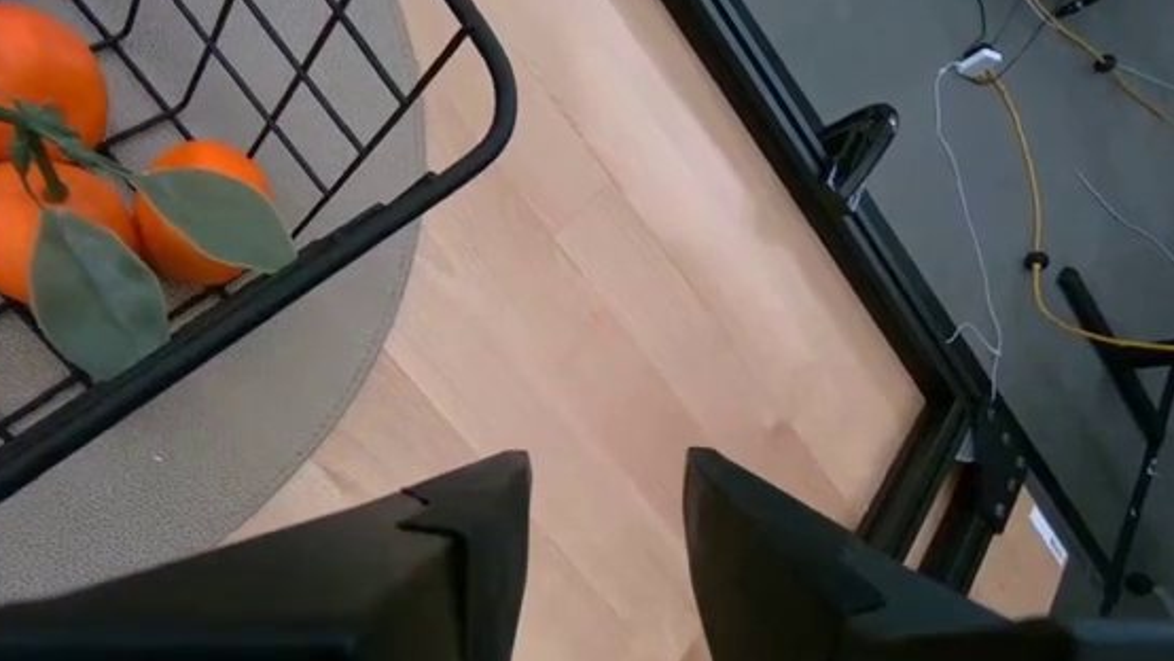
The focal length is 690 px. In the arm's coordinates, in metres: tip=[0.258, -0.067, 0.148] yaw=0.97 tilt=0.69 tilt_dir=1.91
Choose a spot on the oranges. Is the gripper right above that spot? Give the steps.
Oranges: at (26, 75)
Spot straight below the gripper: (365, 499)
Error right in the image ≈ -0.116 m
Error up in the image ≈ 0.122 m
Image right, in the arm's axes = (cos(yaw), sin(yaw)) = (cos(0.97), sin(0.97)) = (0.565, 0.825)
Image up, in the arm's axes = (-sin(yaw), cos(yaw)) = (-0.825, 0.565)
Move = error right × image right + error up × image up = -0.116 × (0.565, 0.825) + 0.122 × (-0.825, 0.565) = (-0.166, -0.027) m
Target = tip + move = (0.258, -0.067) + (-0.166, -0.027) = (0.092, -0.094) m
Distance to move = √((-0.166)² + (-0.027)²) = 0.168 m
Lined up (within 0.02 m)? 0.168 ≥ 0.02, so no
